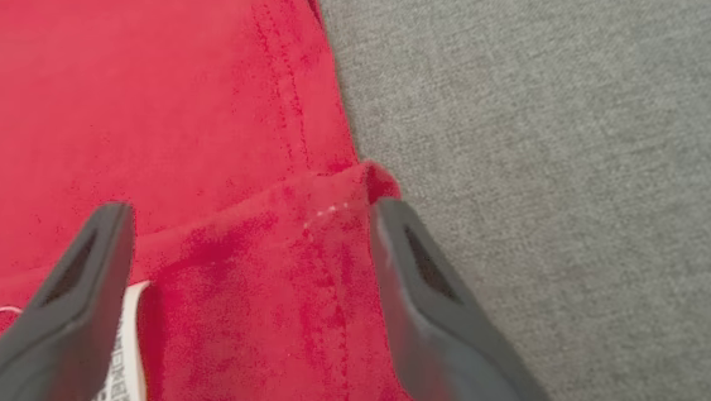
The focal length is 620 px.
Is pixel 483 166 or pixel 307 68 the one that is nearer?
pixel 483 166

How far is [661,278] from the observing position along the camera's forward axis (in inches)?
4.63

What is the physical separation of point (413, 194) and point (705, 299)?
5.7 cm

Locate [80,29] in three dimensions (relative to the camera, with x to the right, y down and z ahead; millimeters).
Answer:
(-102, -64, 218)

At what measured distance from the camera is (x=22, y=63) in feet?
0.72

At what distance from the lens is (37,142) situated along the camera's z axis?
191 millimetres

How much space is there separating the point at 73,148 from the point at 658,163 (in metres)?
0.16

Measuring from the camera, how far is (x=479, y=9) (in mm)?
163

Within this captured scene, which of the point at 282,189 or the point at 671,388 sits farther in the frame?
the point at 282,189

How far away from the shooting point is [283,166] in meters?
0.15

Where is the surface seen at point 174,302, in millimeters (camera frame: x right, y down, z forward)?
(-42, 24, 140)

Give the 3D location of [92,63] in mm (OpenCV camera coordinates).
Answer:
(-91, -48, 204)

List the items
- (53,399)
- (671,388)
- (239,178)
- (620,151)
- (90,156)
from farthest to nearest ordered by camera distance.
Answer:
1. (90,156)
2. (239,178)
3. (620,151)
4. (671,388)
5. (53,399)

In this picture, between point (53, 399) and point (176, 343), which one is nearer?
point (53, 399)

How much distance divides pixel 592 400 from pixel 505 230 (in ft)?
0.12

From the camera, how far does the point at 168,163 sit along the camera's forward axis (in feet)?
0.55

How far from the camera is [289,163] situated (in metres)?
0.15

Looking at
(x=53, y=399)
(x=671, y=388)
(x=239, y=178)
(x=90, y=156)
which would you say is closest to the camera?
(x=53, y=399)

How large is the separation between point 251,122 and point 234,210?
3.2cm

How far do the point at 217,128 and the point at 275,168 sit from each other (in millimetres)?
27

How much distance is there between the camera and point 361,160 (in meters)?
0.15

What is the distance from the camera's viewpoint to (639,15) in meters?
0.15

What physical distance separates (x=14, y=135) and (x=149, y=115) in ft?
0.19
